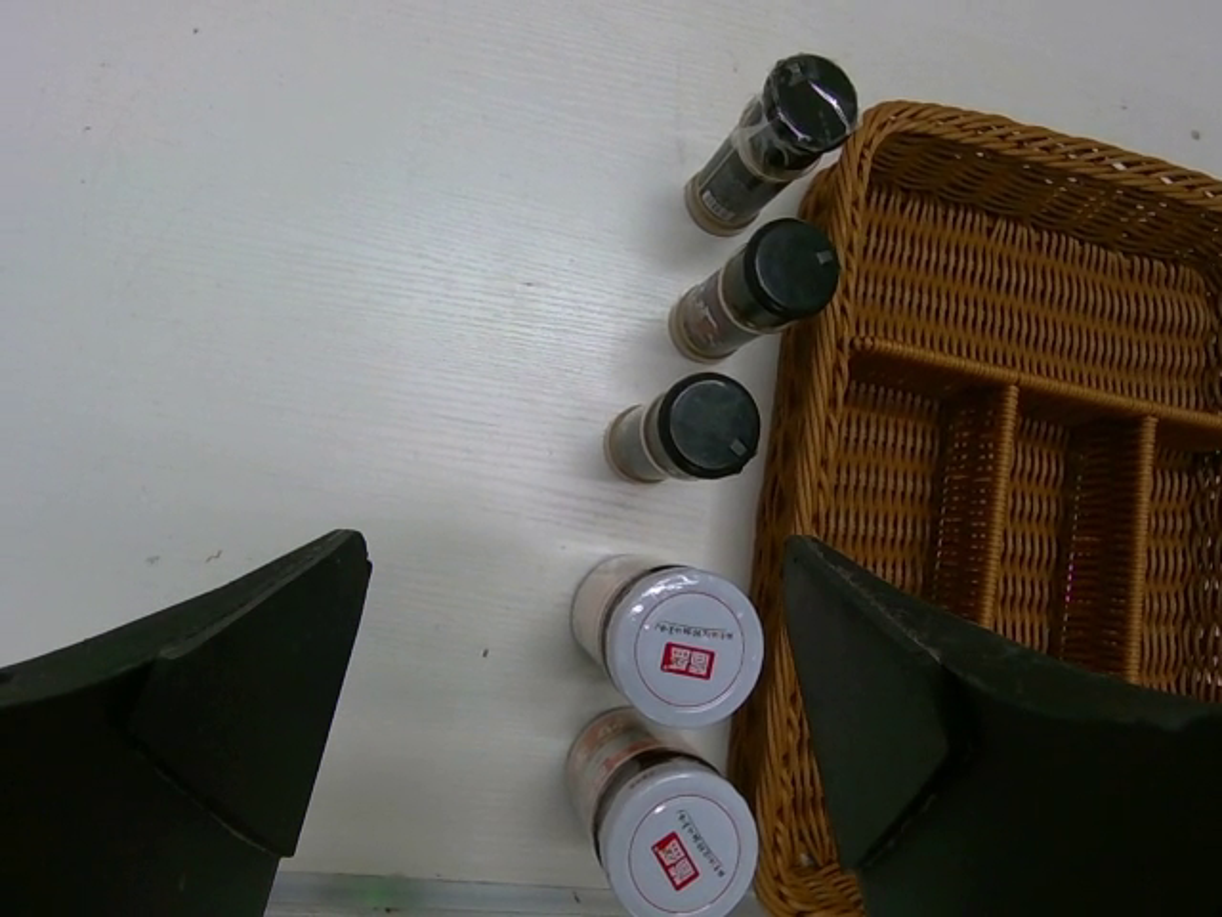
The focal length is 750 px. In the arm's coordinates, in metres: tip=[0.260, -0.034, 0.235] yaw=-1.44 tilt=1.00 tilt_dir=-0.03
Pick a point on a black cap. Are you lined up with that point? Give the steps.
Black cap: pixel (707, 411)
Going straight down, the gripper lands at: (481, 541)
Gap right in the image ≈ 0.075 m
Gap up in the image ≈ 0.050 m
Image right, in the arm's axes = (cos(yaw), sin(yaw)) = (cos(-1.44), sin(-1.44)) = (0.130, -0.991)
Image up, in the arm's axes = (-sin(yaw), cos(yaw)) = (0.991, 0.130)
Move = gap right * image right + gap up * image up = 0.075 * (0.130, -0.991) + 0.050 * (0.991, 0.130) = (0.059, -0.068) m
New position = tip + move = (0.260, -0.034) + (0.059, -0.068) = (0.319, -0.102) m
Distance to move = sqrt(0.059^2 + (-0.068)^2) = 0.090 m
Lined up (within 0.02 m)? 0.090 >= 0.02, so no
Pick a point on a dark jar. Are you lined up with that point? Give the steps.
Dark jar: pixel (804, 113)
Going straight down, the gripper lands at: (481, 541)
Gap right in the image ≈ 0.115 m
Gap up in the image ≈ 0.170 m
Image right, in the arm's axes = (cos(yaw), sin(yaw)) = (cos(-1.44), sin(-1.44)) = (0.130, -0.991)
Image up, in the arm's axes = (-sin(yaw), cos(yaw)) = (0.991, 0.130)
Move = gap right * image right + gap up * image up = 0.115 * (0.130, -0.991) + 0.170 * (0.991, 0.130) = (0.183, -0.092) m
New position = tip + move = (0.260, -0.034) + (0.183, -0.092) = (0.443, -0.126) m
Distance to move = sqrt(0.183^2 + (-0.092)^2) = 0.205 m
Lined up (within 0.02 m)? 0.205 >= 0.02, so no
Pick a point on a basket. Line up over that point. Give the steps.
Basket: pixel (999, 425)
Going straight down, the gripper lands at: (481, 541)
Gap right in the image ≈ 0.248 m
Gap up in the image ≈ 0.058 m
Image right, in the arm's axes = (cos(yaw), sin(yaw)) = (cos(-1.44), sin(-1.44)) = (0.130, -0.991)
Image up, in the arm's axes = (-sin(yaw), cos(yaw)) = (0.991, 0.130)
Move = gap right * image right + gap up * image up = 0.248 * (0.130, -0.991) + 0.058 * (0.991, 0.130) = (0.090, -0.238) m
New position = tip + move = (0.260, -0.034) + (0.090, -0.238) = (0.350, -0.272) m
Distance to move = sqrt(0.090^2 + (-0.238)^2) = 0.254 m
Lined up to begin with (within 0.02 m)? 0.254 >= 0.02, so no
